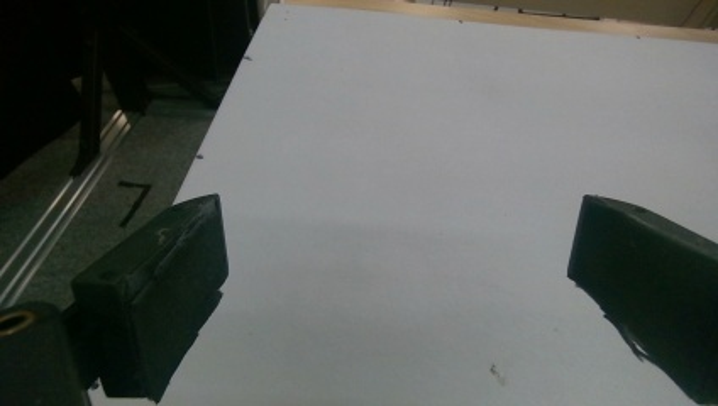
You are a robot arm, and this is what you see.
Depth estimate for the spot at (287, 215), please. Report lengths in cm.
Its depth is about 19.7cm.
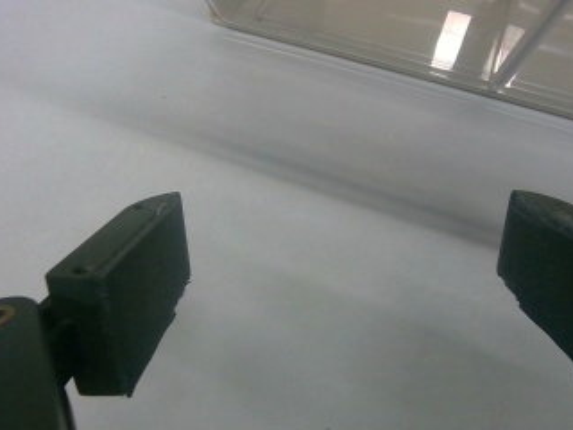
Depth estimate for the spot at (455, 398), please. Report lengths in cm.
Its depth is about 11.1cm.
